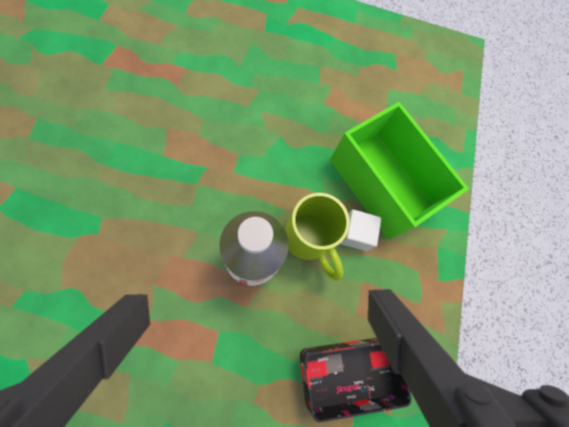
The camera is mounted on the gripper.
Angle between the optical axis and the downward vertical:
17°
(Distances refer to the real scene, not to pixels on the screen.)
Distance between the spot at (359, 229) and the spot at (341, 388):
0.197 meters
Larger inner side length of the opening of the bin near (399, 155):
0.135 meters
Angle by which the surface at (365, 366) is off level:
0°
